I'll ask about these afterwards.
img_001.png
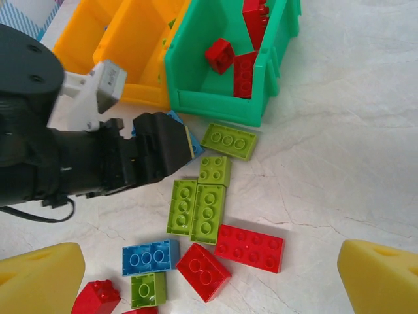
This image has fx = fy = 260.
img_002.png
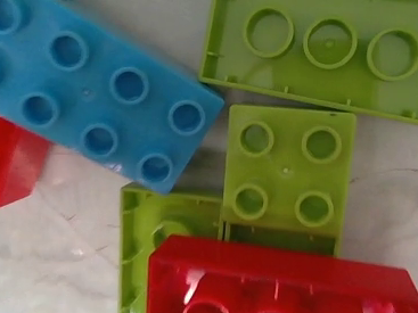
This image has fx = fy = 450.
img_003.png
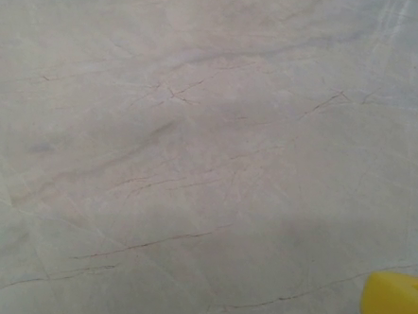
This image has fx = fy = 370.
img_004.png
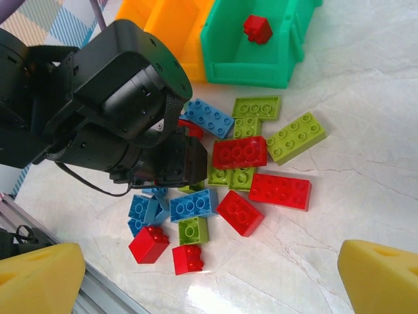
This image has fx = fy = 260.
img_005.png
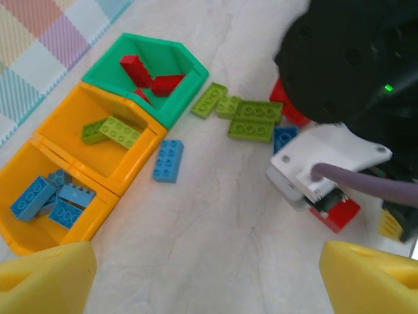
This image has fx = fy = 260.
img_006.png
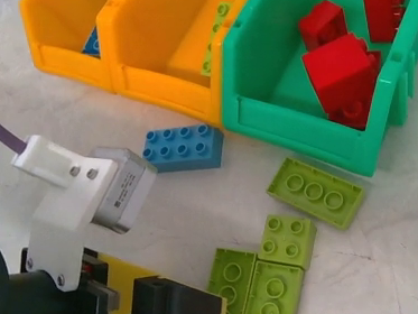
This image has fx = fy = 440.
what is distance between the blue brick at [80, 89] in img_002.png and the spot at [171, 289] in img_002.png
5.5 cm.
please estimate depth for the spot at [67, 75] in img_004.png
17.4 cm.
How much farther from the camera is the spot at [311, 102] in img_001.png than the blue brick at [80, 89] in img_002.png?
18.1 cm.
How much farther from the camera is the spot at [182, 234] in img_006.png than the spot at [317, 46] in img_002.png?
23.1 cm.
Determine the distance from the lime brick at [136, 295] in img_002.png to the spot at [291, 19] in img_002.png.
9.6 cm.
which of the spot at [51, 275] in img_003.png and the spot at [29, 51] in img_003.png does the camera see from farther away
The spot at [29, 51] in img_003.png.
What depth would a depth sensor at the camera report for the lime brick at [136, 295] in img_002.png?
14.4 cm.
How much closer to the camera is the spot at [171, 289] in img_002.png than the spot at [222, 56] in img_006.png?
20.0 cm.
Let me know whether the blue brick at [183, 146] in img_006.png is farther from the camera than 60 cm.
No.
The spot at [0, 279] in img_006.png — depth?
15.2 cm.
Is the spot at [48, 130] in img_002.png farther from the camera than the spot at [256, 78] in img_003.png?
No.
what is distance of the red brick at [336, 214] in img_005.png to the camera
26.6 cm.
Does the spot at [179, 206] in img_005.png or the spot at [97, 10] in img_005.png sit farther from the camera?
The spot at [97, 10] in img_005.png.
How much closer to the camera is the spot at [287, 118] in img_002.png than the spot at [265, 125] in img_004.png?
22.7 cm.
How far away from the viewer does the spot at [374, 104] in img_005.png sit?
11.5 cm.
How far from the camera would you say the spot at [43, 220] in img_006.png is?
22.9 cm.
